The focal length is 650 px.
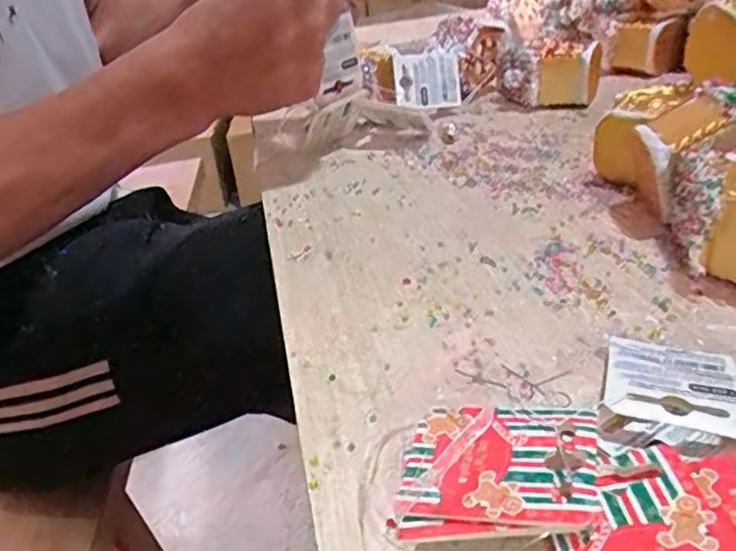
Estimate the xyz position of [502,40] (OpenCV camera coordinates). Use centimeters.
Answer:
(12.1, -21.2, 58.5)

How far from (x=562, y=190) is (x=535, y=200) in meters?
0.023

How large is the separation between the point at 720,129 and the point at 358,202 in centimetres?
20.7

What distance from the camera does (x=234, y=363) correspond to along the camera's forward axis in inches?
21.49

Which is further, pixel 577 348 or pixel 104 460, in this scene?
pixel 104 460

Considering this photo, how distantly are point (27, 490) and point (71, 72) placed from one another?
359 millimetres

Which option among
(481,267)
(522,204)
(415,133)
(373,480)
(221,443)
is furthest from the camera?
(221,443)

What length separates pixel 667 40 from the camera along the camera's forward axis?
0.596 m

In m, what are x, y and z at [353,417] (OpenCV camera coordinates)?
(-0.005, 0.053, 0.242)

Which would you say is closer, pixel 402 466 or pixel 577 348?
pixel 402 466

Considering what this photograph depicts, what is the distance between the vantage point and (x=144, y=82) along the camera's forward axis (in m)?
0.386

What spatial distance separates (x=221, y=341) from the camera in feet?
1.793

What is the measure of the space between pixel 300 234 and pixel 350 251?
45 millimetres

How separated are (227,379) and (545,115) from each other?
34.6 cm

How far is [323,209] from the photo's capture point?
0.412 m

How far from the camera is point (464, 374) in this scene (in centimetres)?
25.6

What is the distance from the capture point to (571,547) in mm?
179

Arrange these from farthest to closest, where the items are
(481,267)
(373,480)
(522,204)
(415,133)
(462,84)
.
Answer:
1. (462,84)
2. (415,133)
3. (522,204)
4. (481,267)
5. (373,480)

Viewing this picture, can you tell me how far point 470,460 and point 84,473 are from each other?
0.442 metres

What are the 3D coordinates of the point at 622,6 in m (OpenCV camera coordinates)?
(0.261, -0.276, 0.663)

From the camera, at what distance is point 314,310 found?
1.014ft

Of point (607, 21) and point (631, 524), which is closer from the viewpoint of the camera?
point (631, 524)

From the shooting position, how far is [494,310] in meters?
0.293
